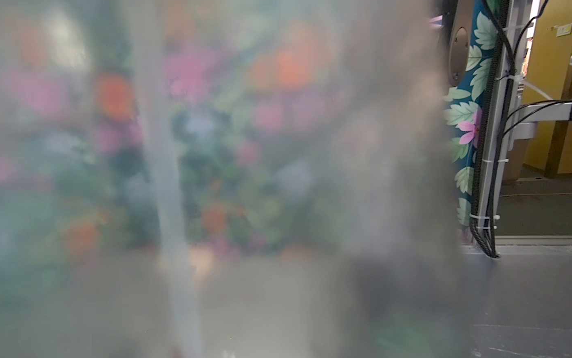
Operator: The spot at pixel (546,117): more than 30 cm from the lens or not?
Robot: yes
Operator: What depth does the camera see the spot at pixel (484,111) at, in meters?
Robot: roughly 0.625 m
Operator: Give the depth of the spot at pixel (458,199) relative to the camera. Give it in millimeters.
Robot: roughly 686 mm
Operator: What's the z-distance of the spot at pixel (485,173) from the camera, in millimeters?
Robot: roughly 648 mm
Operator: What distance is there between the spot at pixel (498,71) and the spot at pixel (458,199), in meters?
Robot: roughly 0.247 m
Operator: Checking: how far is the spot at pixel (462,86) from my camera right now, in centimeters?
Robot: roughly 61.3 cm
